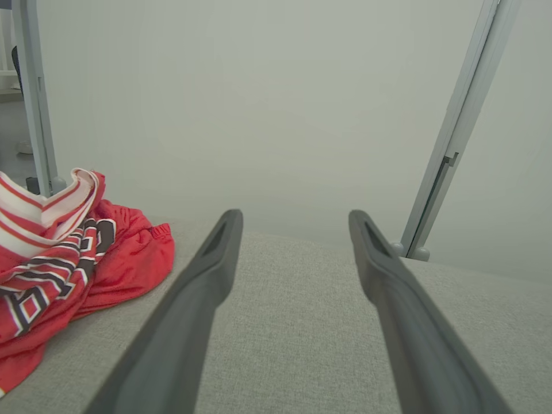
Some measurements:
Find the depth of the point at (253, 267).
0.374 m.

How far away from the viewer does the point at (191, 196) sit?
0.787 m.

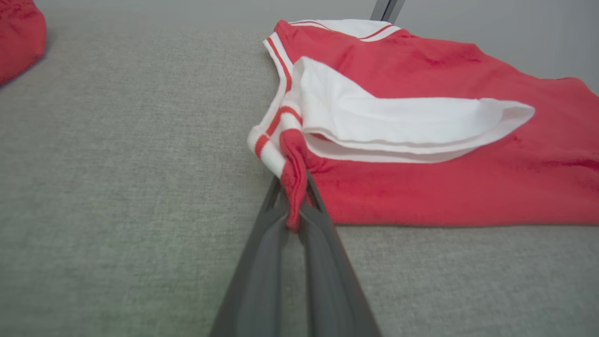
Find the depth of the point at (381, 40).
0.252 m.

How far away from the viewer does the point at (509, 196) sit?
0.130 m.

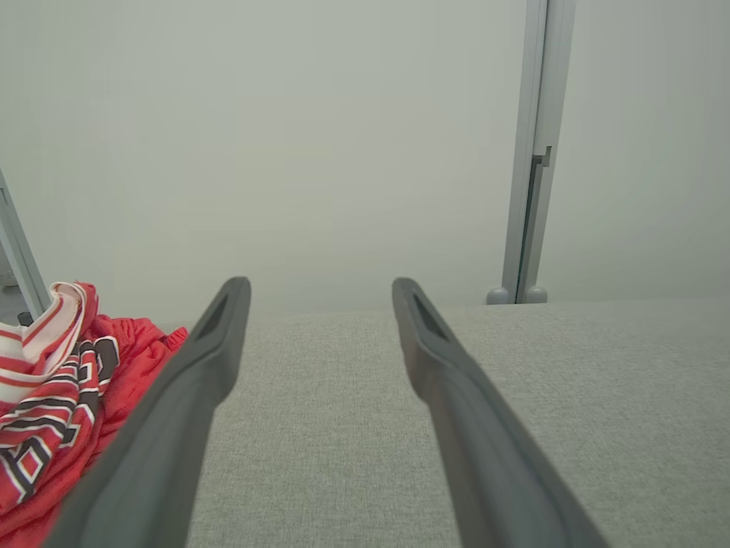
Find the depth of the point at (306, 374).
0.340 m.

How far away from the viewer does the point at (44, 58) sit?
0.571 m.

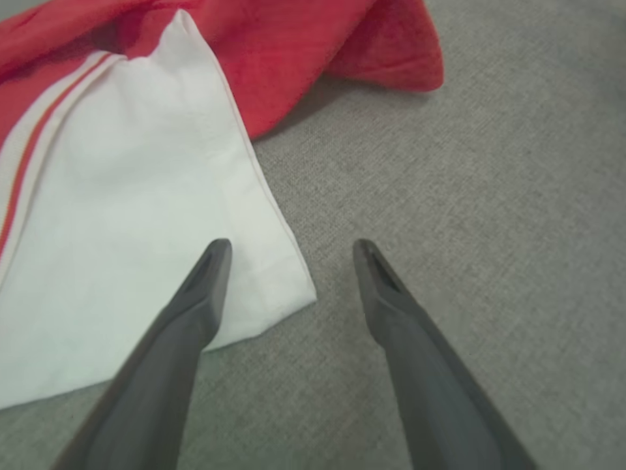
Find the depth of the point at (300, 90).
0.124 m.

How far away from the viewer does the point at (197, 44) sit?
0.127 m.

